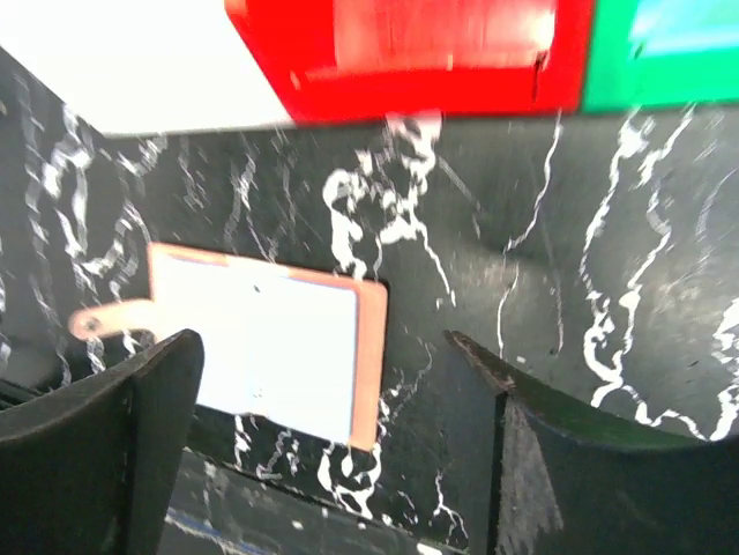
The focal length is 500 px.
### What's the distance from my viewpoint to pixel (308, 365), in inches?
11.6 in

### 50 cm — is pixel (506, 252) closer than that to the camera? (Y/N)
Y

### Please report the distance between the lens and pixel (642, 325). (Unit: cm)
23.3 cm

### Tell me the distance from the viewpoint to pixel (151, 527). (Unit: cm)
10.8 cm

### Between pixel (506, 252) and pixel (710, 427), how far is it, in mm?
122 mm

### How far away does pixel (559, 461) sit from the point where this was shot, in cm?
7.0 cm

